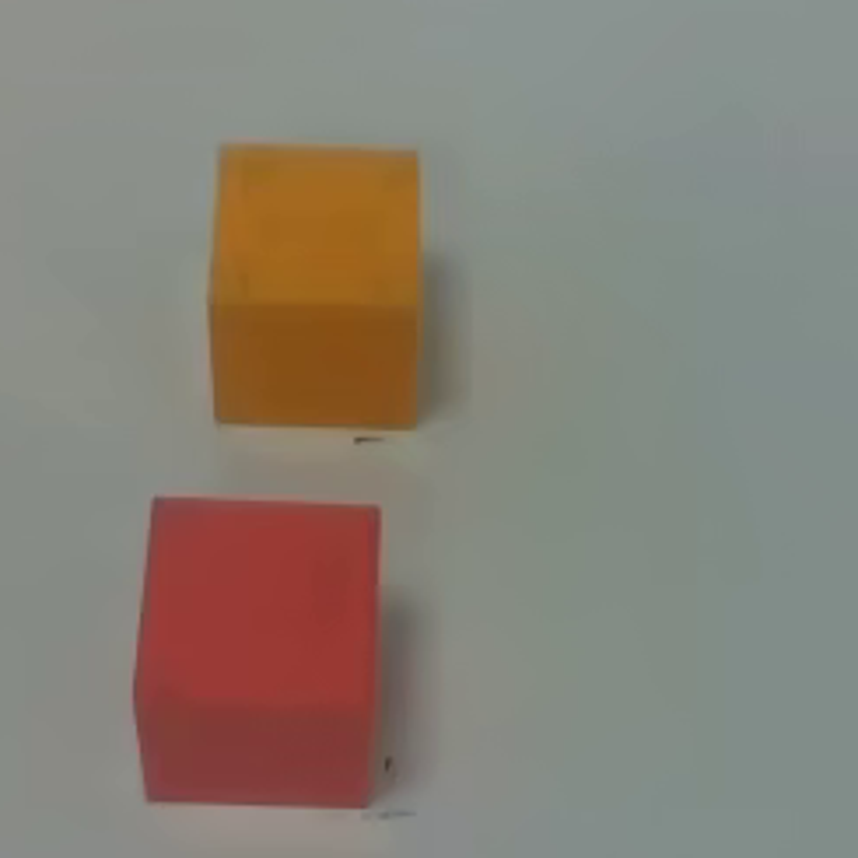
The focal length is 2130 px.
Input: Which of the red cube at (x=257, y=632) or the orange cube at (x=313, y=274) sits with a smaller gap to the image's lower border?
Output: The red cube.
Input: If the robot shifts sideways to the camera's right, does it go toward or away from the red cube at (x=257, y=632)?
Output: Away from.
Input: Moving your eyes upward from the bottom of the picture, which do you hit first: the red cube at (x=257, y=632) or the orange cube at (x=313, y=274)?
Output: The red cube.
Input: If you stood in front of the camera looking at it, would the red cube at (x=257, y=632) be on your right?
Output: Yes.
